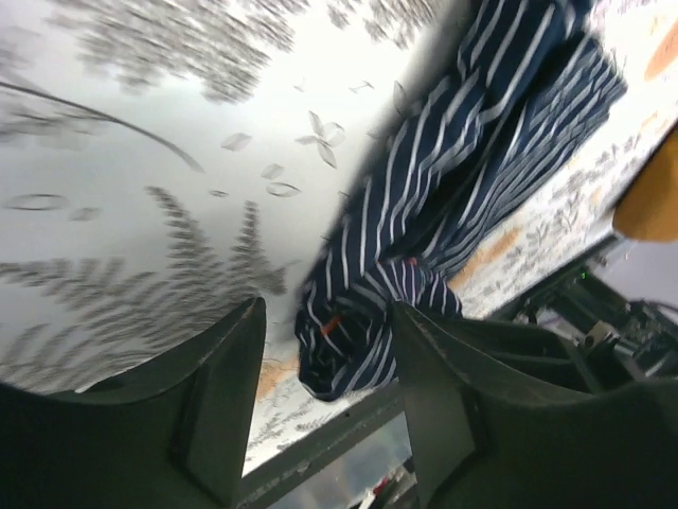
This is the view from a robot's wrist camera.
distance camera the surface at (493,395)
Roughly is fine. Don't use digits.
six centimetres
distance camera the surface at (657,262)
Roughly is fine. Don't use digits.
sixty-six centimetres
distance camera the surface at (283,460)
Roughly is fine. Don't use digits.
thirty centimetres
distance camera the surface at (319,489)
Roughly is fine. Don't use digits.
forty-five centimetres
